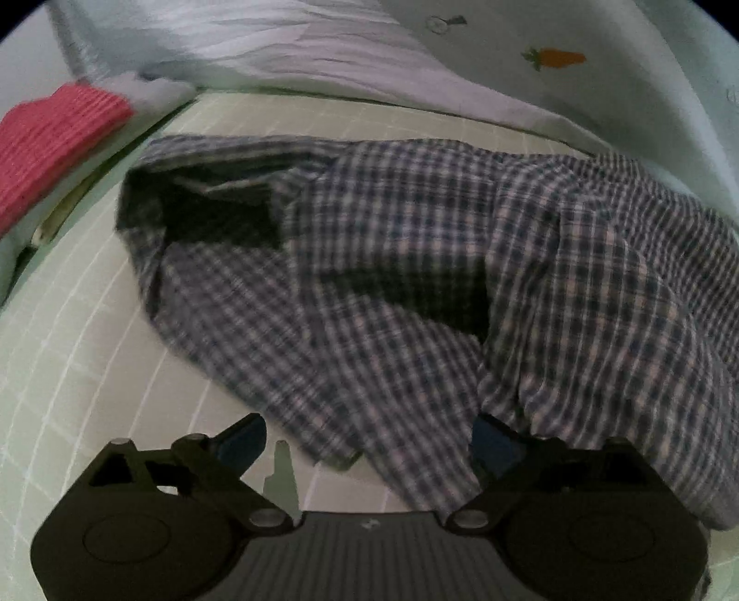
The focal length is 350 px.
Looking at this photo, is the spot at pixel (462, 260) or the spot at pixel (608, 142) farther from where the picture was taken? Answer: The spot at pixel (608, 142).
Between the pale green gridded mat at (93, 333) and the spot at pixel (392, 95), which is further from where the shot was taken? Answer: The spot at pixel (392, 95).
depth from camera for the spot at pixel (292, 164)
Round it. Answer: 18 cm.
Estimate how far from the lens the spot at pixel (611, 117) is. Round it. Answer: 30 cm.
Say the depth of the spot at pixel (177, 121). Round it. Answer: 27 cm.
